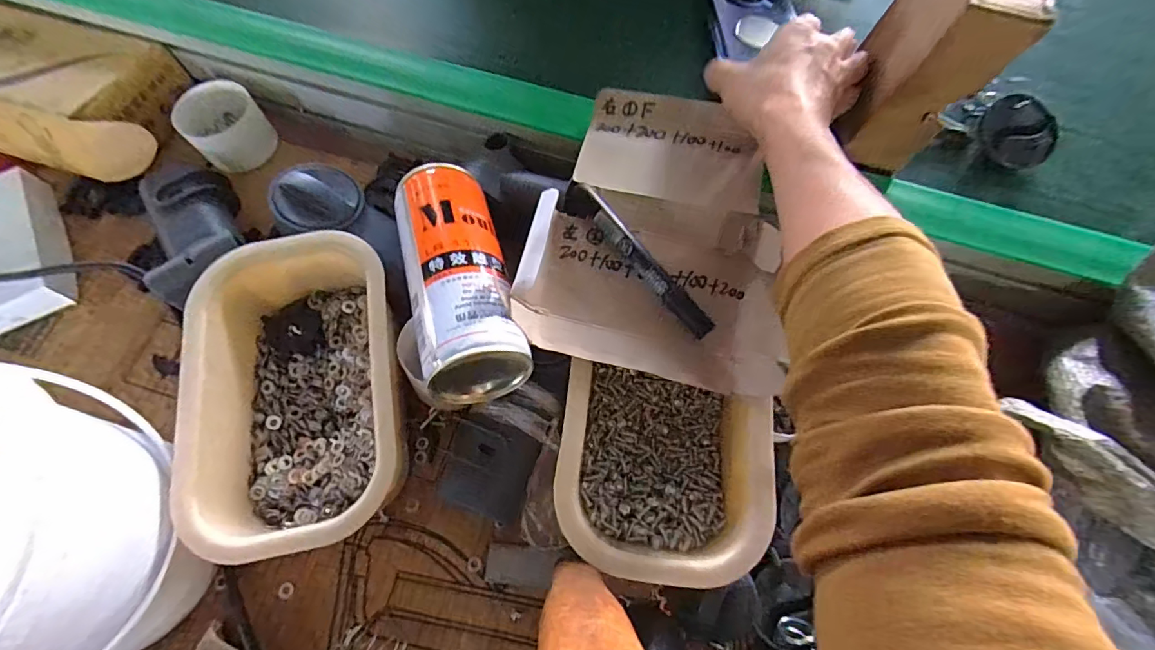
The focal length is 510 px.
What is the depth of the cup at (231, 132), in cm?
46.2
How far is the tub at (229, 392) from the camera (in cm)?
35.5
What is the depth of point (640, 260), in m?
0.331
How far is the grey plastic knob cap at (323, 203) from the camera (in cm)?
38.7
